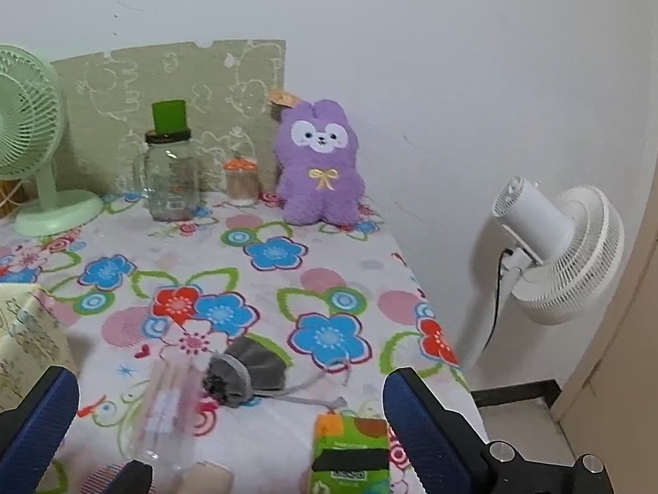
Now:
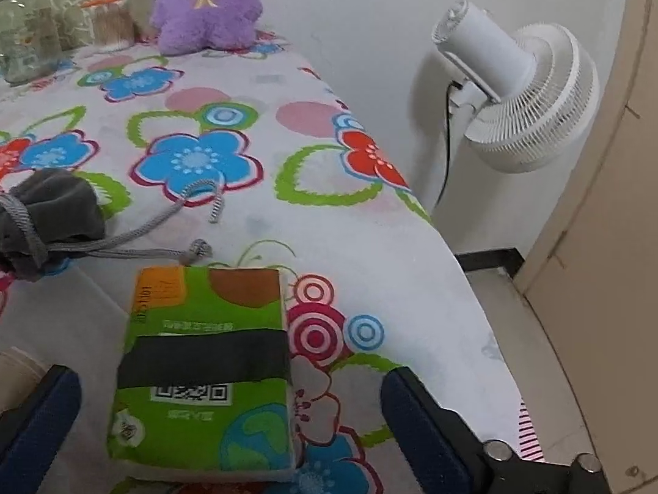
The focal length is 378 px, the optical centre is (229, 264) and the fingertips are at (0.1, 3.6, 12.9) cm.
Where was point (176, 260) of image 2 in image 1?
[326, 407]
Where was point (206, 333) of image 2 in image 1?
[355, 448]
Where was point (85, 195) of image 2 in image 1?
[280, 365]
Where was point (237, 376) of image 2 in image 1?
[369, 468]
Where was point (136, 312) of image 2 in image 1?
[320, 437]
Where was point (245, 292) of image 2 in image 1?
[371, 430]
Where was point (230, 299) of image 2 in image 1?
[364, 433]
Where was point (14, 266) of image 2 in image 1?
[228, 399]
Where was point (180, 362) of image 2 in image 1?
[344, 460]
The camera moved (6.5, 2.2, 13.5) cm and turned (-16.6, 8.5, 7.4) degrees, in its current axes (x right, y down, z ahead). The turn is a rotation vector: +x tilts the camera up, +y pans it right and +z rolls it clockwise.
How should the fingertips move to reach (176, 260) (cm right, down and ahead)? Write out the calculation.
Match in image 1: (326, 407)
Lens distortion: too large to triangulate
Depth by eye ≈ 17.1 cm
Right of the camera = (x - centre x) * depth / focal length = (176 - 229) * 17.1 / 378 = -2.4 cm
Down from the camera = (y - centre y) * depth / focal length = (260 - 264) * 17.1 / 378 = -0.2 cm
From the fingertips = (right, down, depth) - fingertips = (-2.4, -0.2, 17.1) - (0.1, 3.6, 12.9) = (-2.5, -3.8, 4.2) cm
If I closed now, would that point be between the fingertips? no
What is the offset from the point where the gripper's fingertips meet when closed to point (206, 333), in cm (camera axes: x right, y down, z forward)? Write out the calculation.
Match in image 1: (355, 448)
Lens distortion: too large to triangulate
Depth by eye ≈ 11.7 cm
Right of the camera = (x - centre x) * depth / focal length = (206 - 229) * 11.7 / 378 = -0.7 cm
Down from the camera = (y - centre y) * depth / focal length = (333 - 264) * 11.7 / 378 = 2.1 cm
From the fingertips = (right, down, depth) - fingertips = (-0.7, 2.1, 11.7) - (0.1, 3.6, 12.9) = (-0.8, -1.5, -1.2) cm
If I closed now, would that point be between the fingertips? maybe
